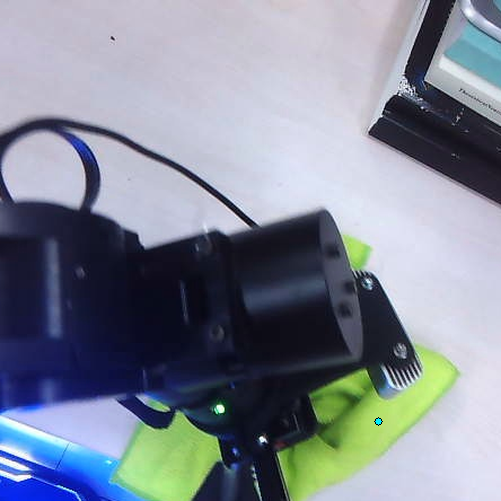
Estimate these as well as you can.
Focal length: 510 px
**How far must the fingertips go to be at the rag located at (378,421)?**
~0.271 metres

